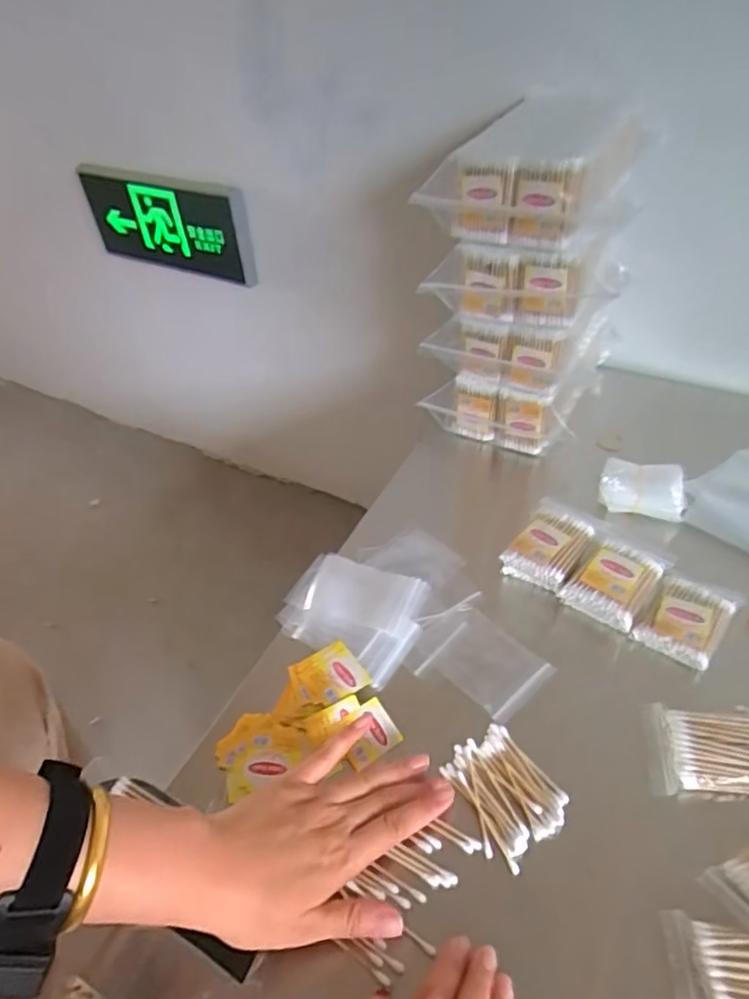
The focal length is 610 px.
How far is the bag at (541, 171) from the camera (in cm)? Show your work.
Edge pixels: (409, 201), (625, 201)
Real size ≈ 20.7 cm
Apparent size = 625 − 409 = 216 px
Depth = focal length × real size / apparent size = 610 × 20.7 / 216 = 58.5 cm
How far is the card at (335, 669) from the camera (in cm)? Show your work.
Edge pixels: (296, 694), (357, 660)
Real size ≈ 5.8 cm
Apparent size = √((357 − 296)² + (694 − 660)²) = 70 px
Depth = focal length × real size / apparent size = 610 × 5.8 / 70 = 50.5 cm
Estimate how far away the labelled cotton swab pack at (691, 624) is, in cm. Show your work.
Edge pixels: (651, 603), (722, 638)
Real size ≈ 6.7 cm
Apparent size = √((722 − 651)² + (638 − 603)²) = 79 px
Depth = focal length × real size / apparent size = 610 × 6.7 / 79 = 51.7 cm
